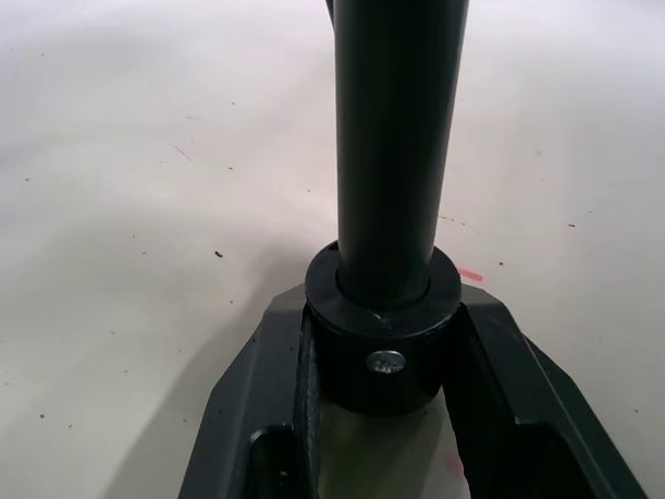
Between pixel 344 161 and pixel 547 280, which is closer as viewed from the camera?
pixel 344 161

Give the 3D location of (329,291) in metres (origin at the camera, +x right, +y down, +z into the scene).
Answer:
(-0.001, 0.007, 0.077)

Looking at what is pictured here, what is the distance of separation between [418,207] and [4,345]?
0.316 ft

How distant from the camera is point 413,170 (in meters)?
0.061

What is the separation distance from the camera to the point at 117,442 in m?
0.085

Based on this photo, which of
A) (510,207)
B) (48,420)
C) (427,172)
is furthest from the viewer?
(510,207)

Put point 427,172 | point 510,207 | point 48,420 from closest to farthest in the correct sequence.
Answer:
point 427,172 < point 48,420 < point 510,207

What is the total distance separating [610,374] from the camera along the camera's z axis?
96 mm

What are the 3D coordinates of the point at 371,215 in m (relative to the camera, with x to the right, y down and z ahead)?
(0.006, -0.005, 0.065)

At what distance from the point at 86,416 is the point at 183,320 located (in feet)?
0.090

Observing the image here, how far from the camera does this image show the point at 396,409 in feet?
0.267

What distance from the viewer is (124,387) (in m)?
0.092

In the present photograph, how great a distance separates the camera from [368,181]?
62mm

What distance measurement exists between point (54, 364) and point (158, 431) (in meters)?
0.030

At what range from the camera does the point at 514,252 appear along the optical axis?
0.400 ft

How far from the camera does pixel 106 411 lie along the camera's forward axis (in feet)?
0.290

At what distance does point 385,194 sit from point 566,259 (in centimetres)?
8.4

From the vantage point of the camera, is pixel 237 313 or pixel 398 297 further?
pixel 237 313

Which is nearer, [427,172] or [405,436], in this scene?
[427,172]

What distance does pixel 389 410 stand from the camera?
0.266ft

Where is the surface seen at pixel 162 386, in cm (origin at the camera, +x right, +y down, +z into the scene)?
(-3.7, 2.9, 9.3)

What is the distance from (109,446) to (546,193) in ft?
0.461
